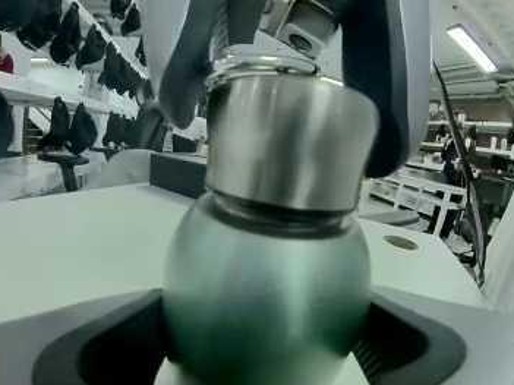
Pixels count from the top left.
Okay, and how long is the brushed steel lid seen at 292,139? Report lengths in meters. 0.054 metres
Does the brushed steel lid seen at 292,139 fit in 0.02 metres of space side to side? Answer yes or no. No
Tell me the distance between the camera and the brushed steel lid seen at 292,139. Report lengths in meters. 0.062 metres
